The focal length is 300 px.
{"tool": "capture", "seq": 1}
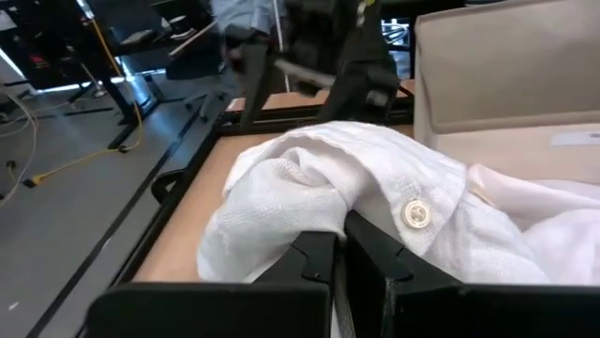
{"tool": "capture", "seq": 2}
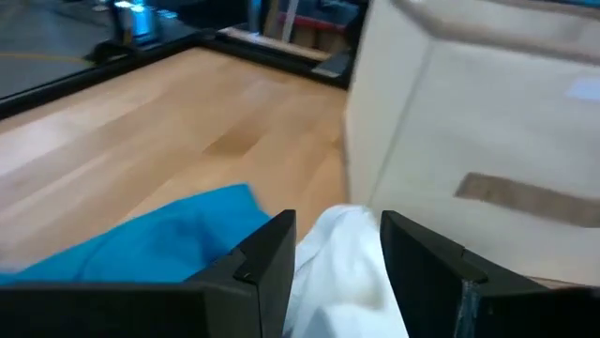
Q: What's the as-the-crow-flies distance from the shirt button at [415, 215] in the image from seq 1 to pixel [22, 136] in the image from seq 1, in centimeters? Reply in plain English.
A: Approximately 493.6 cm.
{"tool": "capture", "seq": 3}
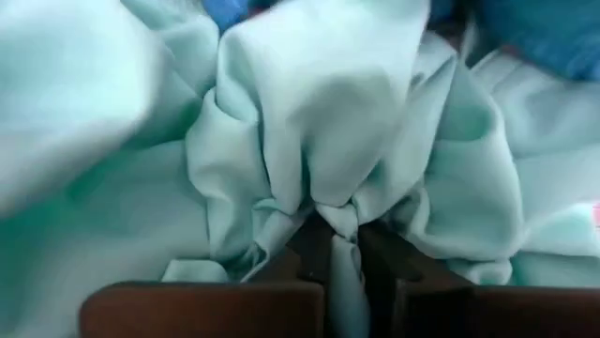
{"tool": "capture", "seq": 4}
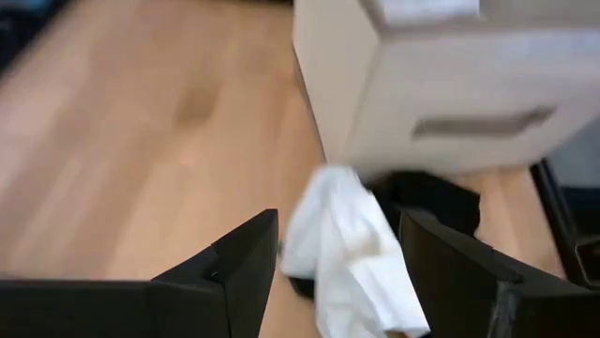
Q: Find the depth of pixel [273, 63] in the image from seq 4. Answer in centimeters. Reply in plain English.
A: Depth: 47.6 cm.
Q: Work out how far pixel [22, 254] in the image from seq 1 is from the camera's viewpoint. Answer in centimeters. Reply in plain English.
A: About 207.6 cm from the camera.
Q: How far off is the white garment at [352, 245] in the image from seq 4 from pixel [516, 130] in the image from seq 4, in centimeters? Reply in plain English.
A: Roughly 22.7 cm in a straight line.
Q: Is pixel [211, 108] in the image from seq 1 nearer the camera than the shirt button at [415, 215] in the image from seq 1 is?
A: No.
